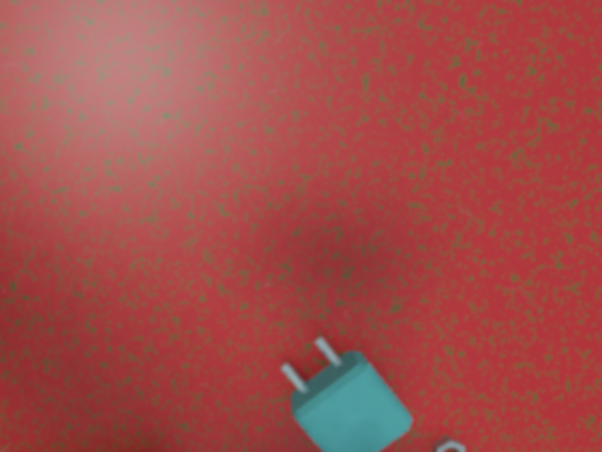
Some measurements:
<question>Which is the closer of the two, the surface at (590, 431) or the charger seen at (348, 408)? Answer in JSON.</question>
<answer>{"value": "charger seen at (348, 408)"}</answer>
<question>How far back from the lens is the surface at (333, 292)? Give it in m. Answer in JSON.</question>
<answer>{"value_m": 0.289}</answer>
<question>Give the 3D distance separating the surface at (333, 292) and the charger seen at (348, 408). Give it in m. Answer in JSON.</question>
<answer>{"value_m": 0.052}</answer>
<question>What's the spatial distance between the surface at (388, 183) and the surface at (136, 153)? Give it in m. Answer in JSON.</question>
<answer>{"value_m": 0.109}</answer>
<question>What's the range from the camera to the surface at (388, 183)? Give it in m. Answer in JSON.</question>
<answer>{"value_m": 0.287}</answer>
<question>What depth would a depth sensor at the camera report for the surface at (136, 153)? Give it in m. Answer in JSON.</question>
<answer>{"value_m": 0.271}</answer>
